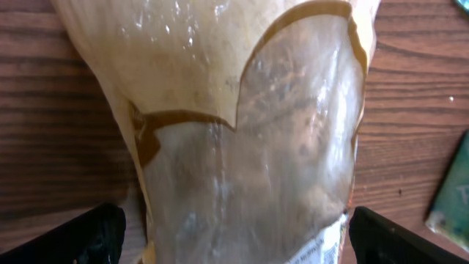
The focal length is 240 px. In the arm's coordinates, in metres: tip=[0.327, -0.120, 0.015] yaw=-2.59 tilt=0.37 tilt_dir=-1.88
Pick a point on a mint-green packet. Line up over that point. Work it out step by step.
Mint-green packet: pixel (447, 222)
Going straight down, the gripper lands at: (219, 190)
Gap right in the image ≈ 0.151 m
Gap up in the image ≈ -0.037 m
Image right, in the arm's axes = (cos(yaw), sin(yaw)) = (cos(-2.59), sin(-2.59)) = (-0.852, -0.524)
Image up, in the arm's axes = (-sin(yaw), cos(yaw)) = (0.524, -0.852)
Move = gap right × image right + gap up × image up = 0.151 × (-0.852, -0.524) + (-0.037) × (0.524, -0.852) = (-0.148, -0.048) m
Target = tip + move = (0.327, -0.120) + (-0.148, -0.048) = (0.179, -0.168) m
Distance to move = √((-0.148)² + (-0.048)²) = 0.156 m
Already lined up (within 0.02 m)? 0.156 ≥ 0.02, so no
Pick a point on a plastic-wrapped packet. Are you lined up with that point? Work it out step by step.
Plastic-wrapped packet: pixel (250, 120)
Going straight down, the gripper lands at: (219, 190)
Gap right in the image ≈ 0.005 m
Gap up in the image ≈ 0.040 m
Image right, in the arm's axes = (cos(yaw), sin(yaw)) = (cos(-2.59), sin(-2.59)) = (-0.852, -0.524)
Image up, in the arm's axes = (-sin(yaw), cos(yaw)) = (0.524, -0.852)
Move = gap right × image right + gap up × image up = 0.005 × (-0.852, -0.524) + 0.040 × (0.524, -0.852) = (0.017, -0.037) m
Target = tip + move = (0.327, -0.120) + (0.017, -0.037) = (0.344, -0.157) m
Distance to move = √(0.017² + (-0.037)²) = 0.041 m
Lined up (within 0.02 m)? 0.041 ≥ 0.02, so no
